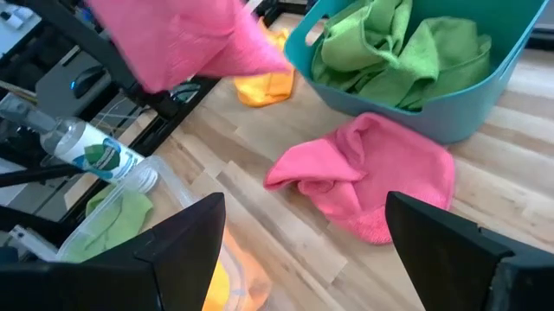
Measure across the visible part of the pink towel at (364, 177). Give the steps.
Real span ≈ 14.6 cm
Endpoints: (340, 225), (393, 123)
Span in the image = √((393 − 340)² + (225 − 123)²) = 115 px
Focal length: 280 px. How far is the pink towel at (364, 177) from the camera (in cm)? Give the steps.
Depth = focal length × real span ÷ span in the image = 280 × 14.6 ÷ 115 = 35.5 cm
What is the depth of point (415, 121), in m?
0.325
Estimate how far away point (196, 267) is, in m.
0.080
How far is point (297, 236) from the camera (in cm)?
38.4
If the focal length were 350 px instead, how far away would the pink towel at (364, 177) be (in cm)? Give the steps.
Depth = focal length × real span ÷ span in the image = 350 × 14.6 ÷ 115 = 44.4 cm
